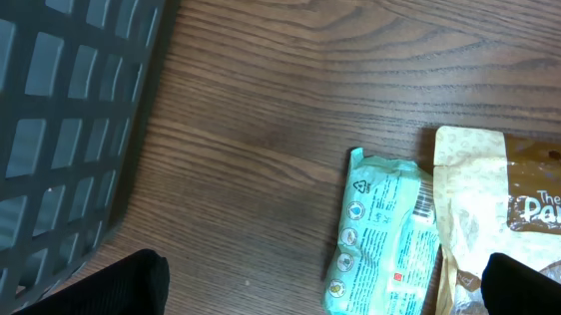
To centre the barcode at (424, 211) in the frame, would a right or left pan of the camera help?

Right

In which direction, right or left, would the barcode at (424, 211) travel across the frame if it were taken away from the middle?

Right

